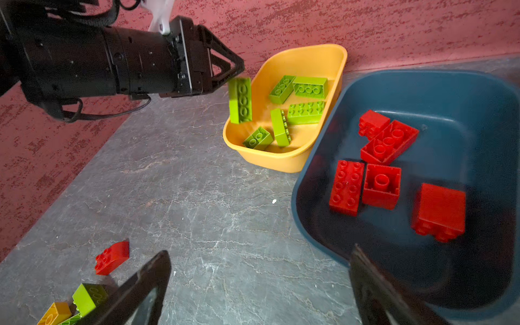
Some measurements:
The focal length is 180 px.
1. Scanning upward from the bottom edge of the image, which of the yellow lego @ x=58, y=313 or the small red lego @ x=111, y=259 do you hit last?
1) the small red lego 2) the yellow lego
1) the small red lego
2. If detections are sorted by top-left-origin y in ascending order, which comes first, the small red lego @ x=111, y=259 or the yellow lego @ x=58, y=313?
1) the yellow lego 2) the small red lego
2) the small red lego
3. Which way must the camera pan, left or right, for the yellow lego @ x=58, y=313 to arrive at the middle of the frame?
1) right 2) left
2) left
